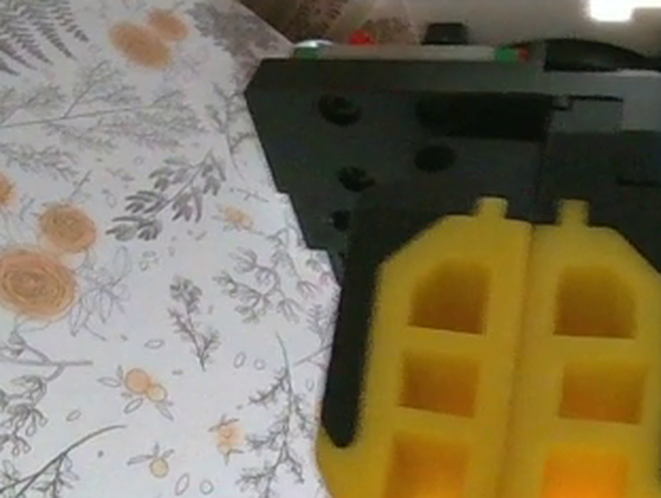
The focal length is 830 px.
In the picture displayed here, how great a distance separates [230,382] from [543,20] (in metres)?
0.313

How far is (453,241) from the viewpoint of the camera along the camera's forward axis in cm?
11.3

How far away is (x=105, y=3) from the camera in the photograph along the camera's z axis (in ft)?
1.834

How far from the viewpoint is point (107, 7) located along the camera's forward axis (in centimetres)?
55.7

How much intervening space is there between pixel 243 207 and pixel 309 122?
373 millimetres

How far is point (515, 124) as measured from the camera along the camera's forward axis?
126mm

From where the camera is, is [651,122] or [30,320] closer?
[651,122]

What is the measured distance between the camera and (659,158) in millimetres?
110

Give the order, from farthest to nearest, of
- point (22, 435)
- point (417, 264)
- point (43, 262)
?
point (43, 262)
point (22, 435)
point (417, 264)

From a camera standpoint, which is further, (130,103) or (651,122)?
(130,103)

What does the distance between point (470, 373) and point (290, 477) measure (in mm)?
308

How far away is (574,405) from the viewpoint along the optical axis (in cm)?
10.4

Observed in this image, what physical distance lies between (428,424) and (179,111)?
0.453 meters

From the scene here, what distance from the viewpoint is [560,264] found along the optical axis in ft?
0.353

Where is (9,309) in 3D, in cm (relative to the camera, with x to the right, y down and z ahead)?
(-13.8, 2.6, 37.6)

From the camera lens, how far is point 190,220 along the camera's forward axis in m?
0.474

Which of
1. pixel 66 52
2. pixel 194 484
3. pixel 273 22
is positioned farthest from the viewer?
pixel 273 22

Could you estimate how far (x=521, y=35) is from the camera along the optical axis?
13.6 cm

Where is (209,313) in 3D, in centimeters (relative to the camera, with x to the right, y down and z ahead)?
(-6.2, 3.4, 43.7)

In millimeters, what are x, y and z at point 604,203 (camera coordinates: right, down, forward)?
(37, -6, 110)

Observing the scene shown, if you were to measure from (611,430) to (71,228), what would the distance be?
1.199ft

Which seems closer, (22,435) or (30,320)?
(22,435)
